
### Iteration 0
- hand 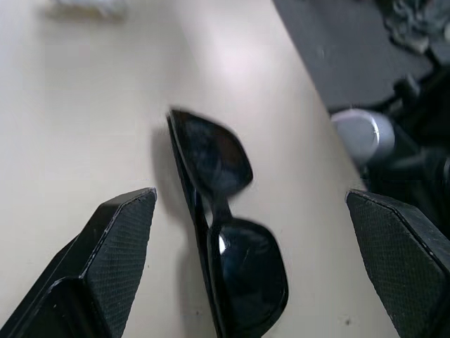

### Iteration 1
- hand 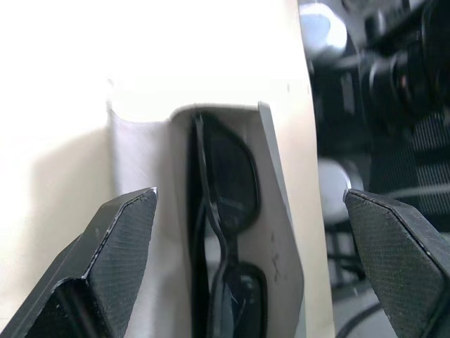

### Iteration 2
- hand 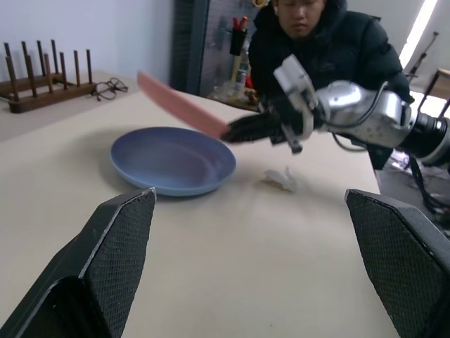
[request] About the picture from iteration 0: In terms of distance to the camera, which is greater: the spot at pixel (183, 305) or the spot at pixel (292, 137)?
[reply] The spot at pixel (292, 137)
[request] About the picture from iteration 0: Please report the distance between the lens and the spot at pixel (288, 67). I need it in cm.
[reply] Approx. 24.9 cm
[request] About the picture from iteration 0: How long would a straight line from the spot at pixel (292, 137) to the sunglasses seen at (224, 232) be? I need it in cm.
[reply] Approx. 10.4 cm
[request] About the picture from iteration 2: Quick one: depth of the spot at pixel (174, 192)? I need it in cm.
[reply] Approx. 35.3 cm
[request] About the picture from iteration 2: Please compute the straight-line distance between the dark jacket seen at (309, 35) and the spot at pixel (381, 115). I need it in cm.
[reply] Approx. 61.2 cm
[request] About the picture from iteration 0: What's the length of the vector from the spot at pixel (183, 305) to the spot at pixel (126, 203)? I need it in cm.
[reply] Approx. 9.3 cm
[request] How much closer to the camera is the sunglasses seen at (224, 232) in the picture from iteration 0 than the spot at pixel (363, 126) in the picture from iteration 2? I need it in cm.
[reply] 22.2 cm
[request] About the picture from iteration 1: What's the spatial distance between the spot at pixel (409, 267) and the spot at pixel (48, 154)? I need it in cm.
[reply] Approx. 14.3 cm
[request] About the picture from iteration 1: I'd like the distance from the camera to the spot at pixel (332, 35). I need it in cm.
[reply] Approx. 39.1 cm
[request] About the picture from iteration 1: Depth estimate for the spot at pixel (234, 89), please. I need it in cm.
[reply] Approx. 18.4 cm
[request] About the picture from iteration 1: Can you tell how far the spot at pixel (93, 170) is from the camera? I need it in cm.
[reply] Approx. 13.3 cm
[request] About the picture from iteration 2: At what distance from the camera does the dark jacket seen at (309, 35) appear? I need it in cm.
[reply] Approx. 85.2 cm
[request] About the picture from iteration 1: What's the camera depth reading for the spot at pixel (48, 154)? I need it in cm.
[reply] Approx. 12.6 cm
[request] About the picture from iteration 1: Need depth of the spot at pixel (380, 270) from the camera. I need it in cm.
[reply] Approx. 7.9 cm
